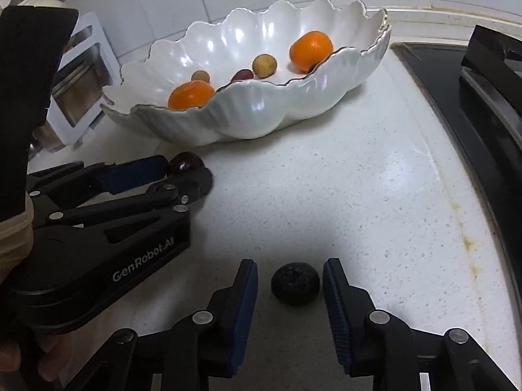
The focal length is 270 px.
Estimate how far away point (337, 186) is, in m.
0.17
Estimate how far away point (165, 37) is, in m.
0.37
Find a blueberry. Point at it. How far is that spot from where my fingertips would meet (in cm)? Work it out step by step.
Where the fingertips would meet: at (291, 267), depth: about 12.9 cm
Blueberry: at (296, 283), depth: about 11.8 cm
Forward = object depth - fingertip depth = 11.8 - 12.9 = -1.1 cm
Right of the fingertips: about 0.2 cm
Down from the fingertips: about 0.5 cm
Total distance = sqrt(forward^2 + right^2 + down^2) = sqrt((-1.1)^2 + 0.2^2 + 0.5^2) = 1.2 cm
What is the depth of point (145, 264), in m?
0.09
